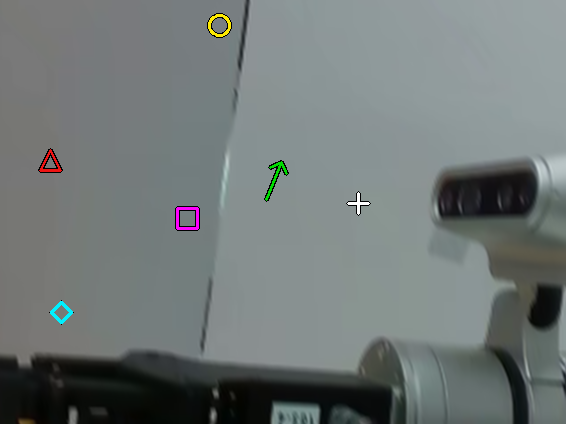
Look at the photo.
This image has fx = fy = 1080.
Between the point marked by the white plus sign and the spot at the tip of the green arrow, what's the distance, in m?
Going straight from the point marked by the white plus sign to the spot at the tip of the green arrow covers 0.076 metres.
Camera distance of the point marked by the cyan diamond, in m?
The point marked by the cyan diamond has a depth from the camera of 0.719 metres.
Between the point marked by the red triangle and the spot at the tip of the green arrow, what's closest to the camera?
Of the two, the point marked by the red triangle and the spot at the tip of the green arrow, the one nearest the camera is the point marked by the red triangle.
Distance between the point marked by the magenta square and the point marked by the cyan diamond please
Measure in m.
The real-world distance between the point marked by the magenta square and the point marked by the cyan diamond is approximately 0.178 metres.
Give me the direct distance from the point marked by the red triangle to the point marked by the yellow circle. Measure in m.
As the crow flies, the point marked by the red triangle to the point marked by the yellow circle is 0.247 metres.
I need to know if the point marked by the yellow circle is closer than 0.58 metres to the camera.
no
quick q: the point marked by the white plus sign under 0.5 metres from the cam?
no
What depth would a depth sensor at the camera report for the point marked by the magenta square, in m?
As far as I can tell, the point marked by the magenta square is 0.870 metres from the camera.
